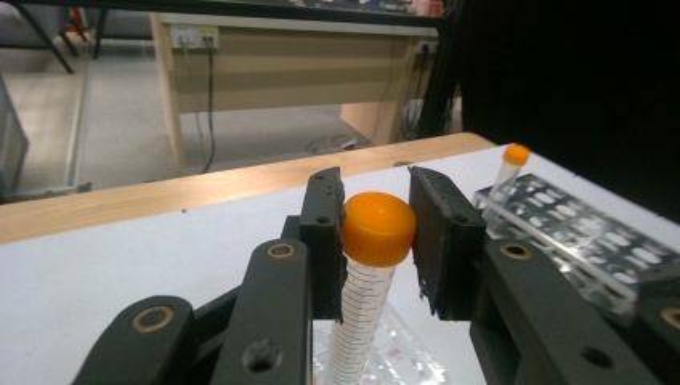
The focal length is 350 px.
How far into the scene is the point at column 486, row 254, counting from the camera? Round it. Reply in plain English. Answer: In camera coordinates, the point at column 486, row 254 has a depth of 3 inches.
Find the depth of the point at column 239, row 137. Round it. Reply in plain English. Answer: Measured from the camera, the point at column 239, row 137 is 82 inches away.
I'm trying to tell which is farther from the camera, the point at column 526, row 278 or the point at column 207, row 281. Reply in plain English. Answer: Comparing the point at column 207, row 281 and the point at column 526, row 278, the more distant object is the point at column 207, row 281.
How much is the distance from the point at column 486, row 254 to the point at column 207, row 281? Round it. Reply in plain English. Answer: In the real scene, the point at column 486, row 254 and the point at column 207, row 281 are separated by 11 inches, point to point.
